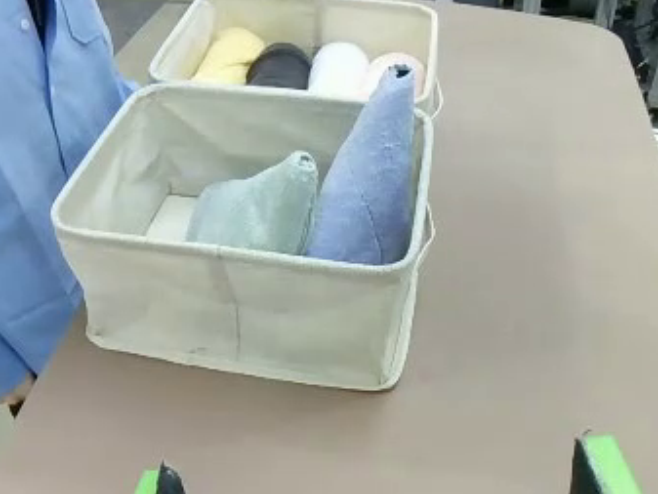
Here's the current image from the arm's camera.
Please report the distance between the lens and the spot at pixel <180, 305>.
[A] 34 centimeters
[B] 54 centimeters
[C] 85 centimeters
[B]
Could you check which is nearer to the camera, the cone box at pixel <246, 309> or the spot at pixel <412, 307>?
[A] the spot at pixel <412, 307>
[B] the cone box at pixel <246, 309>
[B]
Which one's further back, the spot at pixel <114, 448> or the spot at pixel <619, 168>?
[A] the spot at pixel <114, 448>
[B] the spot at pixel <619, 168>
[B]
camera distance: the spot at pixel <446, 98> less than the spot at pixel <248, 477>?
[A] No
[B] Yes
[A]
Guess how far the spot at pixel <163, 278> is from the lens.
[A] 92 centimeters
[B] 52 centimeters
[B]
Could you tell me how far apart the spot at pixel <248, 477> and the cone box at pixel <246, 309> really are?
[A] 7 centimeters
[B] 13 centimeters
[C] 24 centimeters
[B]
